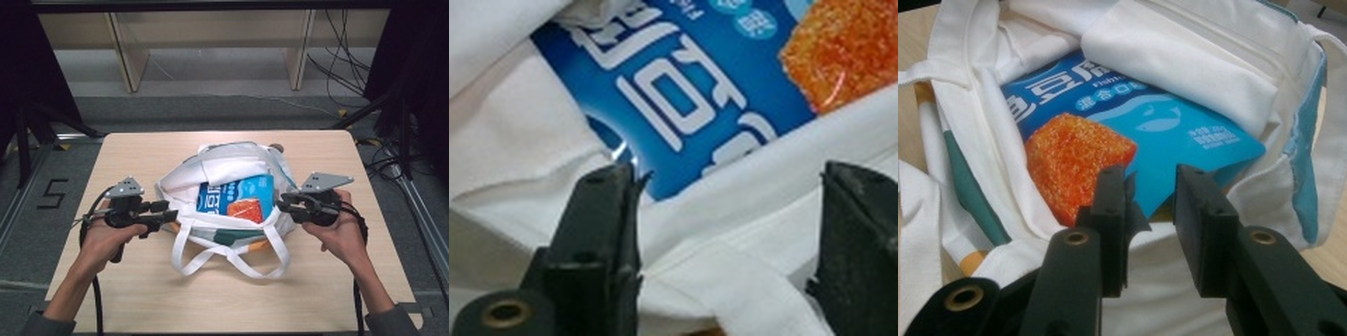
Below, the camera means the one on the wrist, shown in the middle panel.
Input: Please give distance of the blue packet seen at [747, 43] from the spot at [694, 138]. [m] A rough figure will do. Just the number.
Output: 0.05
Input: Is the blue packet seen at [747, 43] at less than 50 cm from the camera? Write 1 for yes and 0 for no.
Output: 1
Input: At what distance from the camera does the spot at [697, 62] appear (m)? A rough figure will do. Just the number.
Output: 0.23
